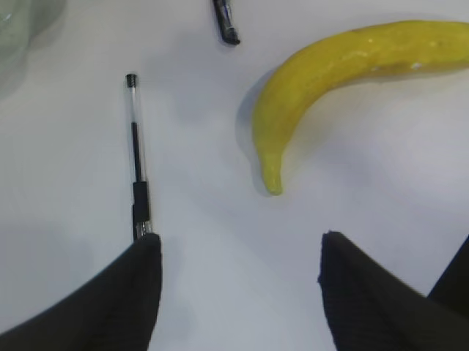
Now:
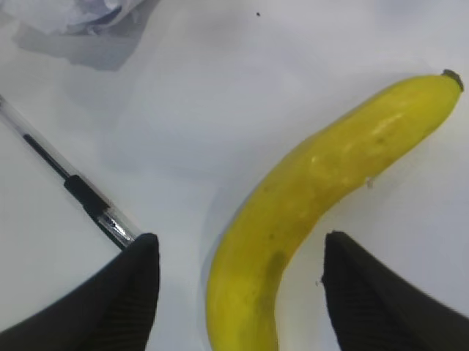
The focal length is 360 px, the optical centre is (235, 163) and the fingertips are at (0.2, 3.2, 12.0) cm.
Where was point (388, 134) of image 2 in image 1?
[448, 41]
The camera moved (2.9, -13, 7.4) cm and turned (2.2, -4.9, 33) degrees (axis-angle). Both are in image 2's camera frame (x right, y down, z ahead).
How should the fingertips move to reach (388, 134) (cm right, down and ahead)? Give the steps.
Match in image 1: (448, 41)
Lens distortion: small
Corrected for the turn = (448, 41) rotated by (-2.2, 4.9, -33) degrees = (383, -57)
Disparity in y = -57 - 134 = -191 px
Pixels from centre = -57 - 163 = -220 px
Depth = (focal length × move down - pixels from centre × move ahead) / disparity = (360 × (-13) - (-220) × 7.4) / (-191) = (-4680 - (-1628)) / (-191) = -3052 / (-191) = 16.0 cm
Right of the camera = (x - centre x) × depth / focal length = (388 - 235) × 16.0 / 360 = 6.8 cm
Down from the camera = (y - centre y) × depth / focal length = (134 - 163) × 16.0 / 360 = -1.3 cm
From the fingertips = (right, down, depth) - fingertips = (6.8, -1.3, 16.0) - (0.2, 3.2, 12.0) = (6.6, -4.5, 4.0) cm
Between the fingers? no
